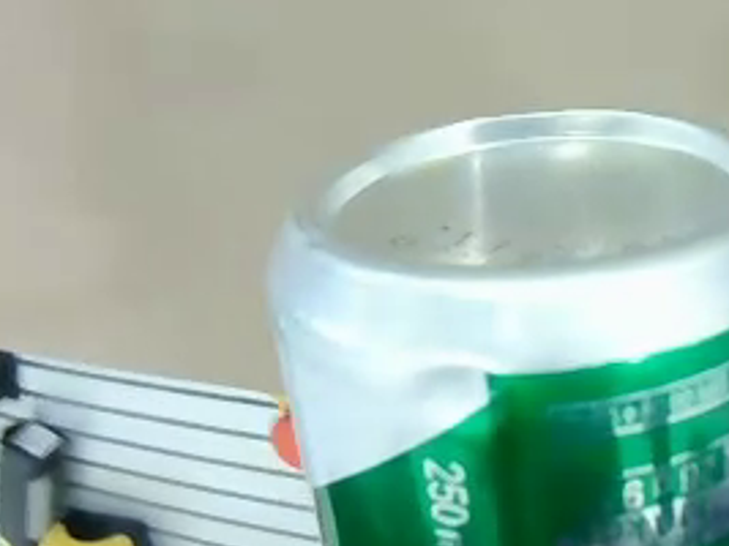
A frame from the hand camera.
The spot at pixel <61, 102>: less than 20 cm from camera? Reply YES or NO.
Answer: NO
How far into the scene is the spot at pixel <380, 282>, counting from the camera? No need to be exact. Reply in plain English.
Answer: Estimated at 8 cm.
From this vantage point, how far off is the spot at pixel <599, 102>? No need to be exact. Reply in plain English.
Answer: Estimated at 36 cm.
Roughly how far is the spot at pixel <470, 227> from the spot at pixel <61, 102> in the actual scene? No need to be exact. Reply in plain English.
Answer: I'd say 40 cm.
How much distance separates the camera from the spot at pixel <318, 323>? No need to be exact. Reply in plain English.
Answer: It's roughly 9 cm from the lens.
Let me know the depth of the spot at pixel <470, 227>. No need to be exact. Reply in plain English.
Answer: Roughly 10 cm from the viewpoint.
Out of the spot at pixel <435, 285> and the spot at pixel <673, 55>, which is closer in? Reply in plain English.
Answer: That's the spot at pixel <435, 285>.
